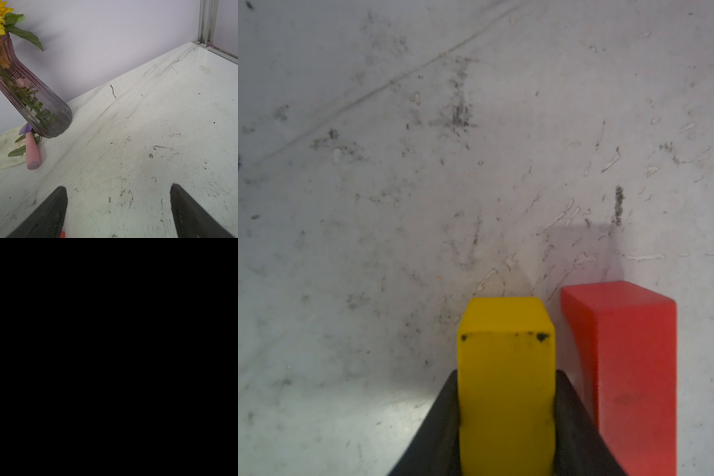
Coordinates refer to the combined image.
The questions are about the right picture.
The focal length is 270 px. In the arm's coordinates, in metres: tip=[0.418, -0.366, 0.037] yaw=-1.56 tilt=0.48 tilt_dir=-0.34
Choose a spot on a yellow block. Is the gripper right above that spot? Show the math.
Yellow block: pixel (506, 362)
Spot straight below the gripper: (507, 389)
Offset right in the picture ≈ -0.004 m
Offset up in the picture ≈ 0.017 m
Picture right, in the arm's axes = (cos(yaw), sin(yaw)) = (cos(-1.56), sin(-1.56)) = (0.011, -1.000)
Picture up, in the arm's axes = (-sin(yaw), cos(yaw)) = (1.000, 0.011)
Move = offset right × picture right + offset up × picture up = -0.004 × (0.011, -1.000) + 0.017 × (1.000, 0.011) = (0.017, 0.004) m
Goal = tip + move = (0.418, -0.366) + (0.017, 0.004) = (0.435, -0.362) m
Length of the move = √(0.017² + 0.004²) = 0.017 m
Lined up (within 0.02 m)? 0.017 < 0.02, so yes
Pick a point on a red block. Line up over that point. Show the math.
Red block: pixel (630, 370)
Spot straight below the gripper: (507, 389)
Offset right in the picture ≈ 0.037 m
Offset up in the picture ≈ 0.011 m
Picture right, in the arm's axes = (cos(yaw), sin(yaw)) = (cos(-1.56), sin(-1.56)) = (0.011, -1.000)
Picture up, in the arm's axes = (-sin(yaw), cos(yaw)) = (1.000, 0.011)
Move = offset right × picture right + offset up × picture up = 0.037 × (0.011, -1.000) + 0.011 × (1.000, 0.011) = (0.011, -0.037) m
Goal = tip + move = (0.418, -0.366) + (0.011, -0.037) = (0.429, -0.403) m
Length of the move = √(0.011² + (-0.037)²) = 0.039 m
Already lined up (within 0.02 m)? 0.039 ≥ 0.02, so no
